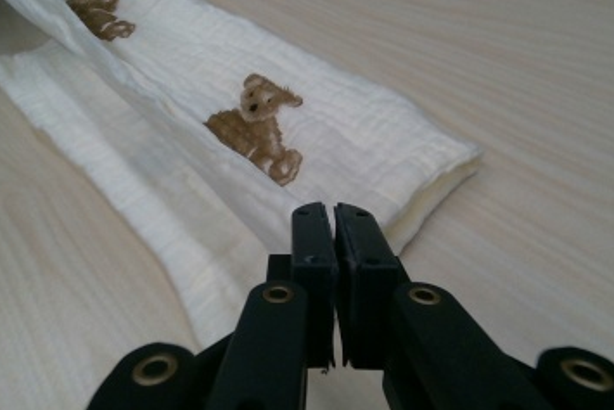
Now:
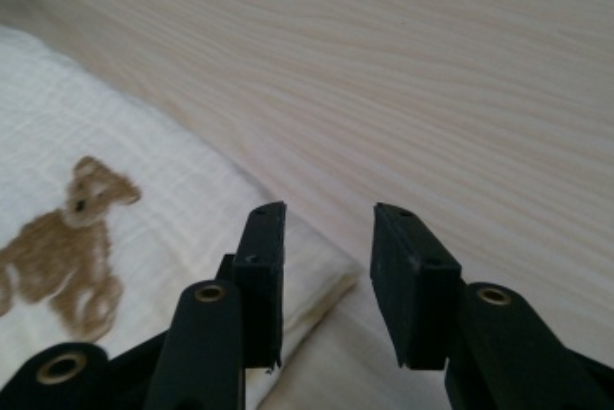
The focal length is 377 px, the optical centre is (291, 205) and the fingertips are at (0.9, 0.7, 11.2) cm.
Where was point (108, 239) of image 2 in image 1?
[279, 130]
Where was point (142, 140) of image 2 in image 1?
[300, 64]
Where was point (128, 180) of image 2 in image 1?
[291, 91]
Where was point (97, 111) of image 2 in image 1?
[259, 43]
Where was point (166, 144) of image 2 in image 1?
[321, 67]
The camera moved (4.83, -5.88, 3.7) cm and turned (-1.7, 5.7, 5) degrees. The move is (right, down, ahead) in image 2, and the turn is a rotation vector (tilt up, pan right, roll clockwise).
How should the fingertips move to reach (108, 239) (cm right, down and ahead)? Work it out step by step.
In image 1: (279, 130)
Lens distortion: small
With the camera's turn undone = (279, 130) rotated by (1.7, -5.7, -5) degrees = (234, 121)
Parallax in x = 234 - 108 = 126 px
Pixels from centre = 234 - 291 = -57 px
Depth = (focal length × move right - pixels from centre × move ahead) / parallax = (377 × 4.83 - (-57) × 3.7) / 126 = (1820.91 - (-210.9)) / 126 = 2031.81 / 126 = 16.1 cm
Right of the camera = (x - centre x) × depth / focal length = (108 - 291) × 16.1 / 377 = -7.8 cm
Down from the camera = (y - centre y) × depth / focal length = (239 - 205) × 16.1 / 377 = 1.5 cm
Offset = (right, down, depth) - fingertips = (-7.8, 1.5, 16.1) - (0.9, 0.7, 11.2) = (-8.7, 0.8, 4.9) cm
Between the fingers? no
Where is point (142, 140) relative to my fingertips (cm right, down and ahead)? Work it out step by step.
In image 1: (300, 64)
Lens distortion: small
With the camera's turn undone = (300, 64) rotated by (1.7, -5.7, -5) degrees = (249, 52)
Parallax in x = 249 - 142 = 107 px
Pixels from centre = 249 - 291 = -42 px
Depth = (focal length × move right - pixels from centre × move ahead) / parallax = (377 × 4.83 - (-42) × 3.7) / 107 = (1820.91 - (-155.4)) / 107 = 1976.31 / 107 = 18.5 cm
Right of the camera = (x - centre x) × depth / focal length = (142 - 291) × 18.5 / 377 = -7.3 cm
Down from the camera = (y - centre y) × depth / focal length = (140 - 205) × 18.5 / 377 = -3.2 cm
Offset = (right, down, depth) - fingertips = (-7.3, -3.2, 18.5) - (0.9, 0.7, 11.2) = (-8.2, -3.9, 7.3) cm
Between the fingers? no
